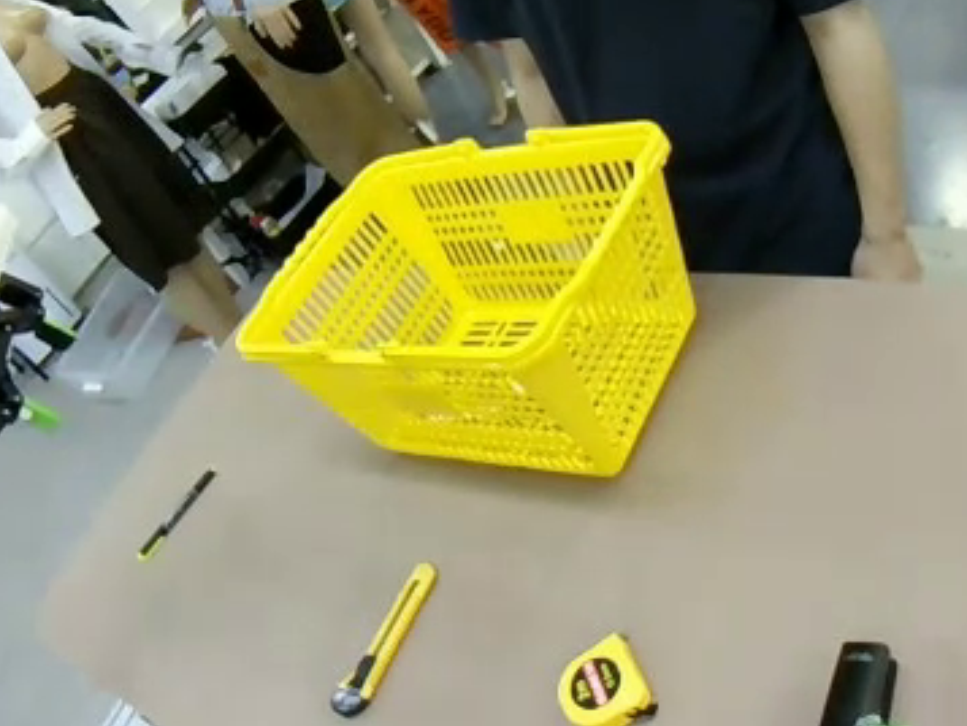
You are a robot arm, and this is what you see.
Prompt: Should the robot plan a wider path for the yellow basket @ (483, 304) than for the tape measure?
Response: Yes.

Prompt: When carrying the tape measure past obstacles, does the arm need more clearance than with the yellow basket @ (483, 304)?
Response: No.

